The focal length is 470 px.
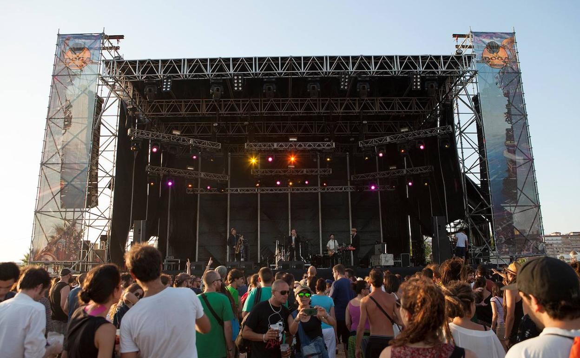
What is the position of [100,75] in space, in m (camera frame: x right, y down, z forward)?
(-6.15, -3.37, 15.16)

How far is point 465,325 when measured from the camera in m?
2.78

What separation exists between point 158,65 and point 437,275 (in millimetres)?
12541

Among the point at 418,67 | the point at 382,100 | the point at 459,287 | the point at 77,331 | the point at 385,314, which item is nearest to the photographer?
the point at 77,331

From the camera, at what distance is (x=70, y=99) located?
606 inches

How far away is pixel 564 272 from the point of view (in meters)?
1.65

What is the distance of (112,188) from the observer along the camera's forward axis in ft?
49.9

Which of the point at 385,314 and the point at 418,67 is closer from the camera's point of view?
the point at 385,314

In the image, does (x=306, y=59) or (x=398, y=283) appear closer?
(x=398, y=283)

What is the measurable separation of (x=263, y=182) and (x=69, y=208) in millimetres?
8510

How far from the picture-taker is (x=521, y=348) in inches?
63.4

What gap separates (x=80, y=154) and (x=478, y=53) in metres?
13.5

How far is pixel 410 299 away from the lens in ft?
6.50

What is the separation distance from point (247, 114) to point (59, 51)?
6.67m

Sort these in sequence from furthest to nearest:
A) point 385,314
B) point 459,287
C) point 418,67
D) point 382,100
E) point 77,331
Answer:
point 382,100 → point 418,67 → point 385,314 → point 459,287 → point 77,331

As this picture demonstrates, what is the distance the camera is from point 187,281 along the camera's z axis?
558cm

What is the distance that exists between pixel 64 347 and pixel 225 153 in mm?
17013

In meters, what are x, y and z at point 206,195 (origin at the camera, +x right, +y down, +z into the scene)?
(-3.77, 0.74, 21.11)

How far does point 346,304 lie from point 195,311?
3.79 m

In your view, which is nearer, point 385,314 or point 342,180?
point 385,314

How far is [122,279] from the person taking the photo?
16.1ft

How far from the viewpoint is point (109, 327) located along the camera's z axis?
245cm

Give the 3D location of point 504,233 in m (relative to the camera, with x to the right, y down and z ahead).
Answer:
(6.62, 1.69, 14.45)
